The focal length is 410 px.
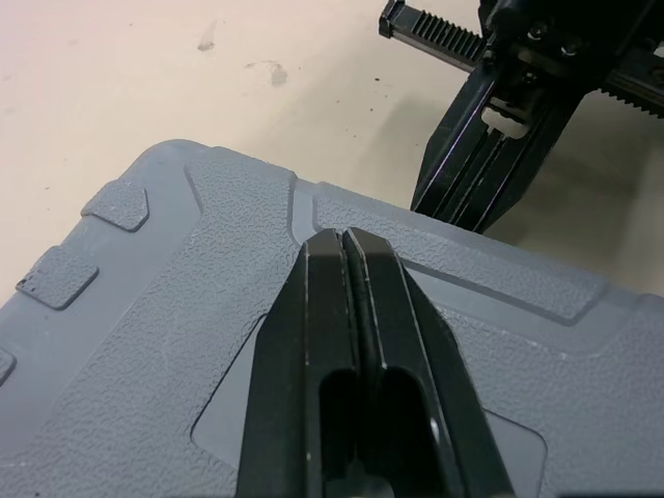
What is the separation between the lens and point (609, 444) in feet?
0.249

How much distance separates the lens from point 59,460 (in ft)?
0.250

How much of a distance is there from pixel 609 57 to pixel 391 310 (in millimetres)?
111

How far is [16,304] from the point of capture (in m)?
0.098

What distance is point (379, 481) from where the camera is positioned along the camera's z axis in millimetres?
64

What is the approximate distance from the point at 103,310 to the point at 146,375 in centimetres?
2.2

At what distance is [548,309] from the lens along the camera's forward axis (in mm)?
91

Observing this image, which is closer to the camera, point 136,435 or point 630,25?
point 136,435

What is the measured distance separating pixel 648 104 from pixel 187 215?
0.475ft

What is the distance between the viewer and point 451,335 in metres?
0.065

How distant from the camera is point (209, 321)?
9.0 centimetres

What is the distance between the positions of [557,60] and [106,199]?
139 millimetres

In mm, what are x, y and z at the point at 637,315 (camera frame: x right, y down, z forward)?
(67, 15, 89)

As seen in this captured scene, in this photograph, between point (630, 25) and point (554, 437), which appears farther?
point (630, 25)

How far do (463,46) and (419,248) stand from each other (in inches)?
3.78

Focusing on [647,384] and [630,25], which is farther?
[630,25]

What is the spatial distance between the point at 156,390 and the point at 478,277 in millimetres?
76

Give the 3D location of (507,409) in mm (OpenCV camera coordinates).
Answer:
(35, 32, 80)

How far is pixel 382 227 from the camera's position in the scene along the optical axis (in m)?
0.109

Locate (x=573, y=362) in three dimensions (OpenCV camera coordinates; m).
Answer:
(0.050, 0.024, 0.084)

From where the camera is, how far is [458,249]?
0.103 meters
